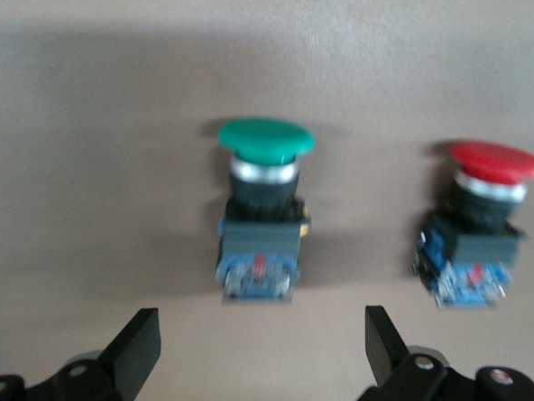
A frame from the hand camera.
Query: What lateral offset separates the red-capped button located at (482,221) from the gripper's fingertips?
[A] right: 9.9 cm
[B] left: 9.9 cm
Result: [A]
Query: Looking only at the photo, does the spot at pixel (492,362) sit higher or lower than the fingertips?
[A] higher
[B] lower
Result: [B]
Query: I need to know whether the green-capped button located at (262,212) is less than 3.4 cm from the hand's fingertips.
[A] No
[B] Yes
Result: [A]
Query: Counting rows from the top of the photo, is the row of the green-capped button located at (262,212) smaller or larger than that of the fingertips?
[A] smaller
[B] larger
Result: [A]
